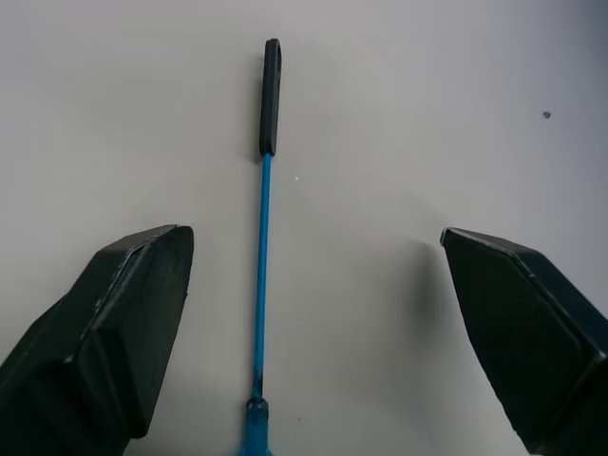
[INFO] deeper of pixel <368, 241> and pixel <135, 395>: pixel <368, 241>
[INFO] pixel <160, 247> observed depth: 8 cm
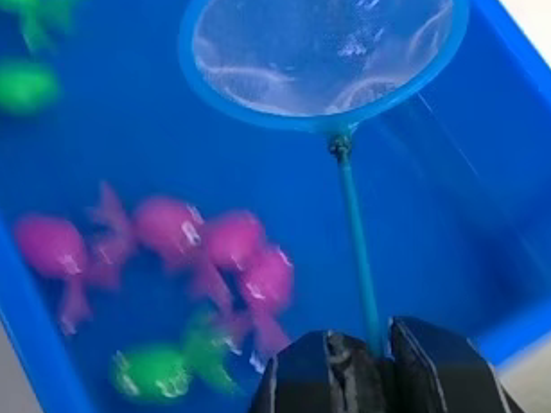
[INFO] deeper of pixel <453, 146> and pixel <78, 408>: pixel <453, 146>
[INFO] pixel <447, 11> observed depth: 18 cm
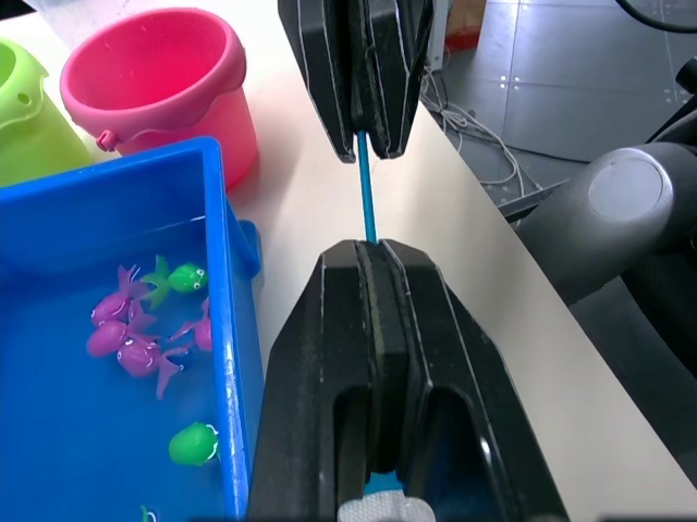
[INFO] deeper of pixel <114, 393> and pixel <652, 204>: pixel <652, 204>
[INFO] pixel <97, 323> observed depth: 25 cm
